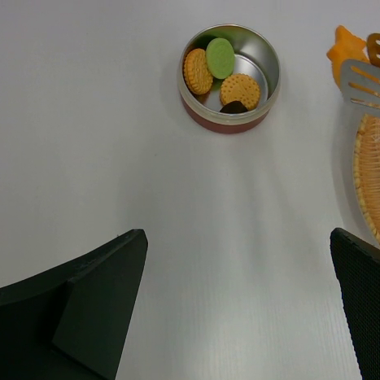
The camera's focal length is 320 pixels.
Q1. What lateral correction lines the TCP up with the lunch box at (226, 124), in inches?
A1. 0.4 inches to the left

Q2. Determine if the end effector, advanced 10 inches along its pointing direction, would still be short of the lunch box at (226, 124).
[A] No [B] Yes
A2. A

